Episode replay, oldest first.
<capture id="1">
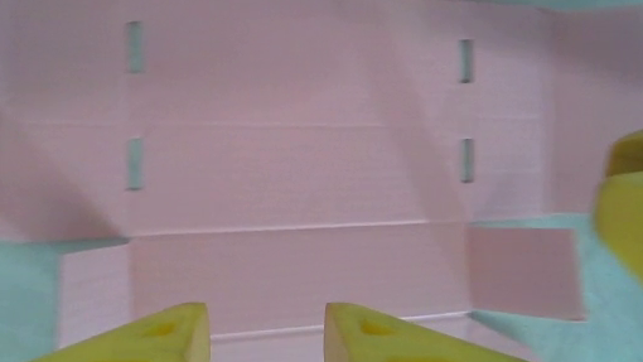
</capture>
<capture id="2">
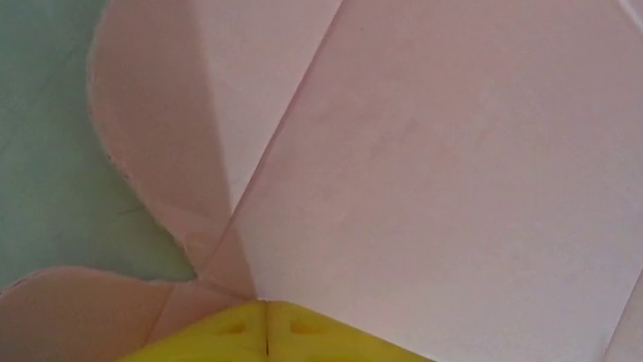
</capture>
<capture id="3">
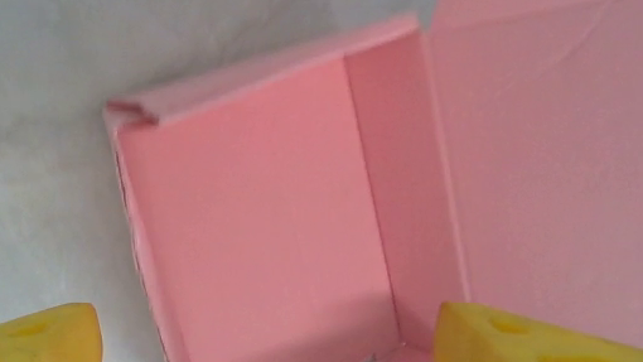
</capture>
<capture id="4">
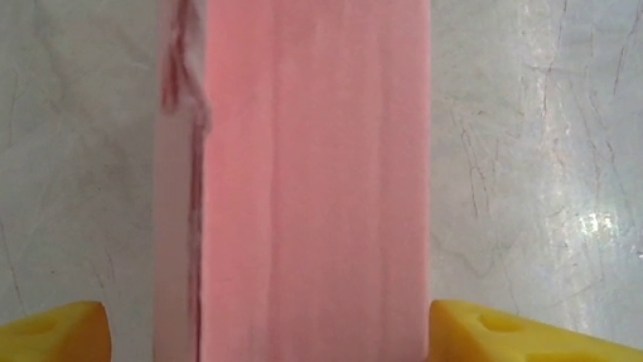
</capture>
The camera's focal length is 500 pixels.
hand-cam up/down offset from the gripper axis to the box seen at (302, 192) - Up by 3 cm
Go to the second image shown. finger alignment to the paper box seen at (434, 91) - Right by 4 cm, up by 4 cm
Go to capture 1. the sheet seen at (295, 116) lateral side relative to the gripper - Right
